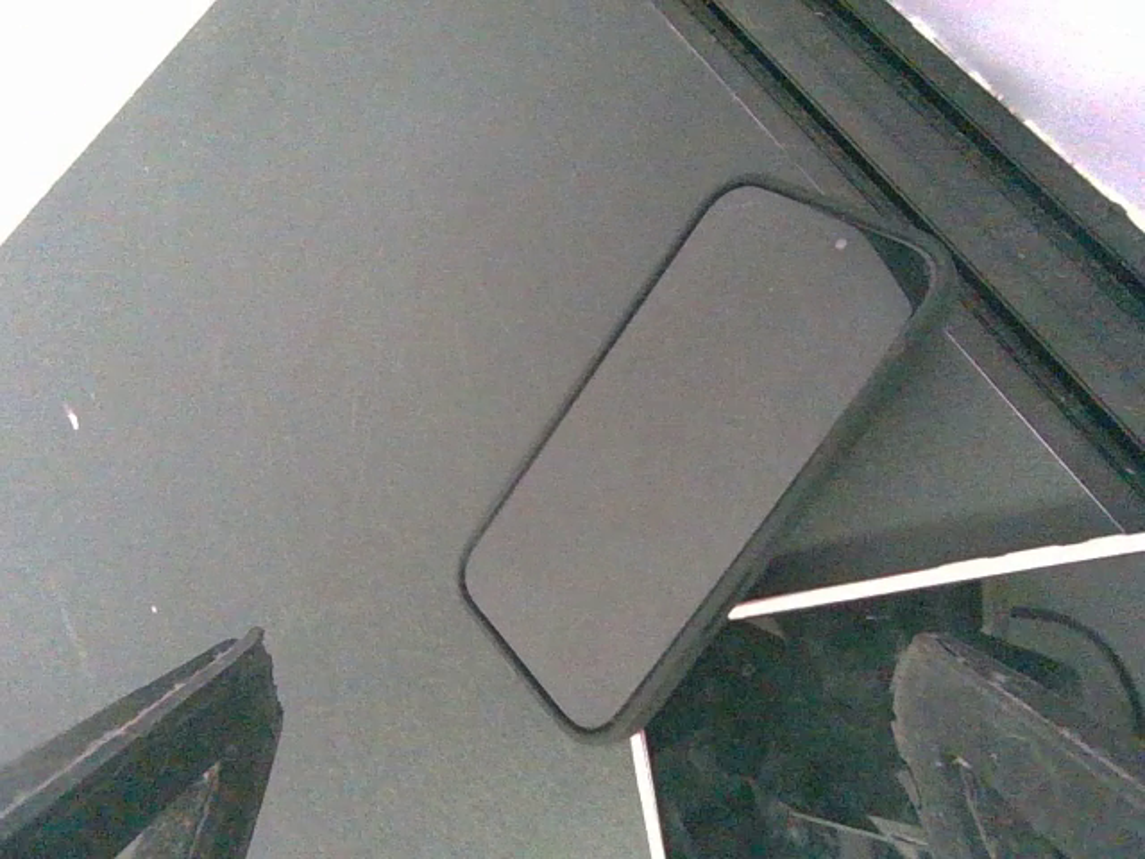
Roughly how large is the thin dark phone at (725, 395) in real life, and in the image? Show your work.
Physical size ≈ 15.1 cm
Edge pixels: (529, 679), (851, 214)
Size in the image = √((851 - 529)² + (679 - 214)²) = 566 px
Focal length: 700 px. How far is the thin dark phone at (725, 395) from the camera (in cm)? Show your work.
Distance = focal length · physical size / size in the image = 700 · 15.1 / 566 = 18.7 cm
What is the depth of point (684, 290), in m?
0.20
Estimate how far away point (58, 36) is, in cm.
32.4
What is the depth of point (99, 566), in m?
0.30
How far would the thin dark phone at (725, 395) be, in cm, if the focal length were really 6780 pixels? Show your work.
Distance = focal length · physical size / size in the image = 6780 · 15.1 / 566 = 180.9 cm
